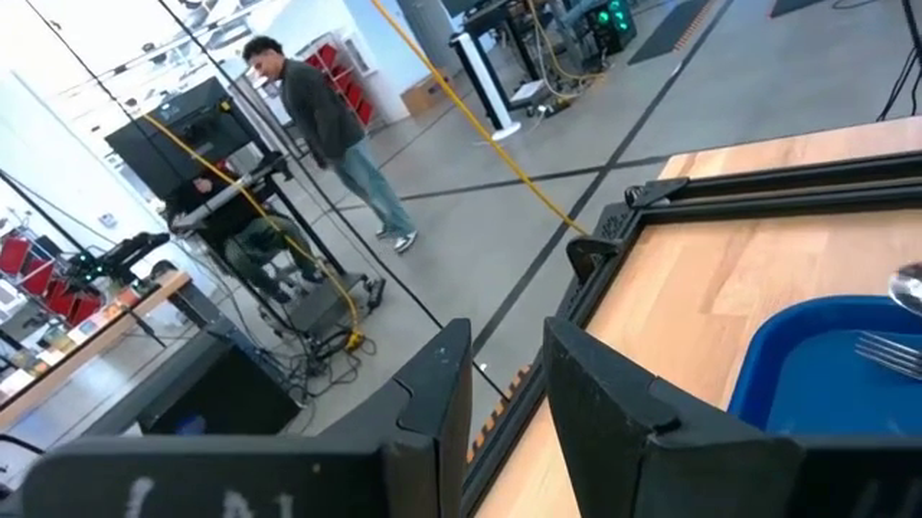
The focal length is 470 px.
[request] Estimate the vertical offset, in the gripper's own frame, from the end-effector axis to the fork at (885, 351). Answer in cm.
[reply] 12.3 centimeters down
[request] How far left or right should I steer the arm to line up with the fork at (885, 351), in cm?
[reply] 30.1 centimeters right
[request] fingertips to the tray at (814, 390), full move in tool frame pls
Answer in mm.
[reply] 252 millimeters right; 153 millimeters down; 197 millimeters forward
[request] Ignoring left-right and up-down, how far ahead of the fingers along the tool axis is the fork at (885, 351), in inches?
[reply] 8.0 inches
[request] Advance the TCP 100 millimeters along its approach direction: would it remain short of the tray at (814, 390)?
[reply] Yes
